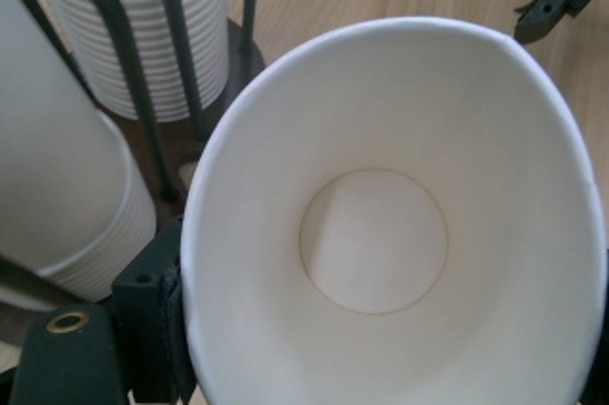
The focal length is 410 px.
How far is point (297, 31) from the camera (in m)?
0.273
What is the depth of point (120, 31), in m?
0.112
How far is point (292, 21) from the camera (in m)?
0.275
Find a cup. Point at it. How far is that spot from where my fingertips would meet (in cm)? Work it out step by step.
Where the fingertips would meet: pixel (357, 251), depth ≈ 11.2 cm
Cup: pixel (392, 248), depth ≈ 12.6 cm
Forward = object depth - fingertip depth = 12.6 - 11.2 = 1.4 cm
Right of the fingertips ≈ 1.2 cm
Down from the fingertips ≈ 0.0 cm
Distance = √(forward² + right² + down²) = √(1.4² + 1.2² + 0.0²) = 1.8 cm
